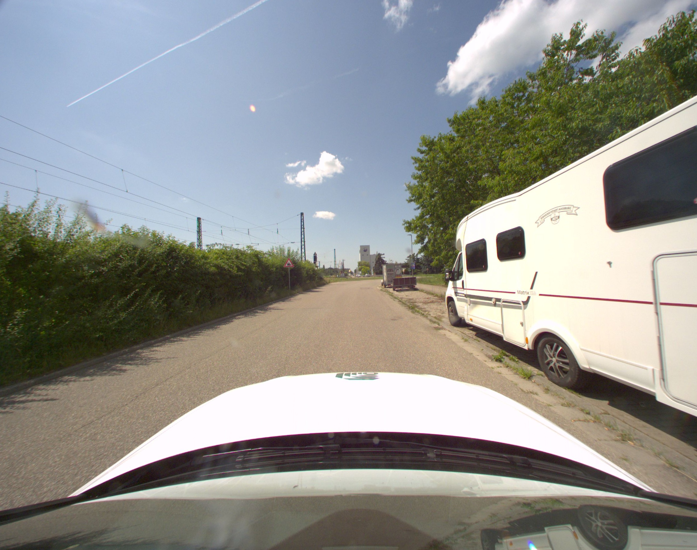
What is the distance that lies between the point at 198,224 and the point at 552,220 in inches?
1763

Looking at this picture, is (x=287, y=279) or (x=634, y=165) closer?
(x=634, y=165)

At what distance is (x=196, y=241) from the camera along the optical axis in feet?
128

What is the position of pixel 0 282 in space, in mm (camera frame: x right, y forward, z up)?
(-5830, 4313, -150)

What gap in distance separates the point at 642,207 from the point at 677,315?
91 cm

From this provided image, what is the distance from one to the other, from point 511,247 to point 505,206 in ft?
2.28

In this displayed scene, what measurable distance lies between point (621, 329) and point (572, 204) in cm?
137

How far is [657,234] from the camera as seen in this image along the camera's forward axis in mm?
2136

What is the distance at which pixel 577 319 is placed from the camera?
9.78 feet

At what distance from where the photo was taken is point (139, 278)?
22.9ft

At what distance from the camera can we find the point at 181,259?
8.42 metres

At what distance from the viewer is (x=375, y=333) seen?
6.54 m

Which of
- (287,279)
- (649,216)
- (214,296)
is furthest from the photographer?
(287,279)

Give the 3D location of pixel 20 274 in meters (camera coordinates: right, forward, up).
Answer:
(-5.84, 4.57, -0.01)

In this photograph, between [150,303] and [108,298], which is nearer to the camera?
[108,298]

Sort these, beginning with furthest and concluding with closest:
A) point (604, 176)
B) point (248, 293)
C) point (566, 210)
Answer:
point (248, 293) → point (566, 210) → point (604, 176)

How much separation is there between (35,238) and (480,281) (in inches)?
324

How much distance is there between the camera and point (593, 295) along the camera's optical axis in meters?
2.75

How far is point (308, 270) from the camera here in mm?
29101

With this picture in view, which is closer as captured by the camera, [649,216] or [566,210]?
[649,216]

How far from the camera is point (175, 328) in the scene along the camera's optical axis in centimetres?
684

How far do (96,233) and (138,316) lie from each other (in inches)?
93.7

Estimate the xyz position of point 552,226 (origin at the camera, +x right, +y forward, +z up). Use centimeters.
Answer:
(249, 326, 58)
